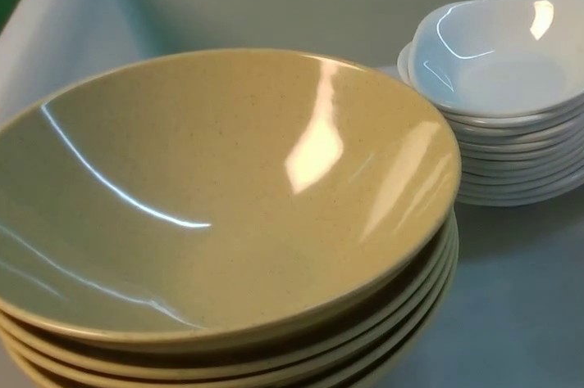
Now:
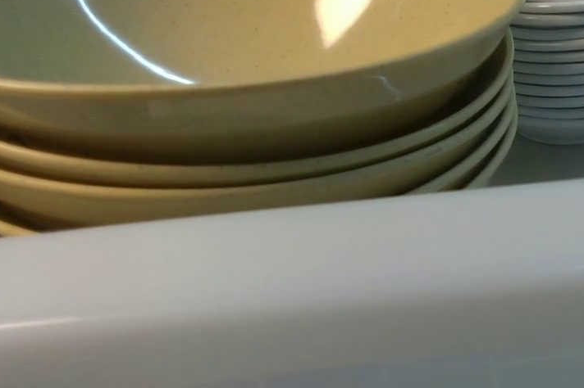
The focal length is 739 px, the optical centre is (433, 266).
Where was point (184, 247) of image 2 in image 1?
out of view
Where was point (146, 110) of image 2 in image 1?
[184, 339]
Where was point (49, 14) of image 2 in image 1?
[63, 163]
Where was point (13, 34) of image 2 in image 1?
[38, 191]
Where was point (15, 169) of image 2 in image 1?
[81, 364]
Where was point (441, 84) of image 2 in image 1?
[397, 274]
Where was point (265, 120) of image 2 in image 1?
[270, 333]
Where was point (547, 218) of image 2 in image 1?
out of view
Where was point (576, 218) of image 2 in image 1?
out of view
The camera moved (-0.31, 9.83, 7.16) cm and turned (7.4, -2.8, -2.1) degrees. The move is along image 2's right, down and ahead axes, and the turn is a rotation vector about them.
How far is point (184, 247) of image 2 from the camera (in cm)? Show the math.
In image 1: out of view, so can't triangulate
Estimated depth ~ 14.2 cm
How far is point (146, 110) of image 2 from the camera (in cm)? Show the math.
In image 1: (184, 339)
Lens distortion: small
Without the rotation = (184, 339) rotated by (-7.4, 2.8, 2.1) degrees = (215, 427)
Shift in y = 427 - 110 = 317 px
Pixels from centre = 427 - 266 = 161 px
Depth = (focal length * move down - pixels from centre * move ahead) / shift = (739 * 9.83 - 161 * 7.16) / 317 = (7264.37 - 1152.76) / 317 = 6111.61 / 317 = 19.3 cm
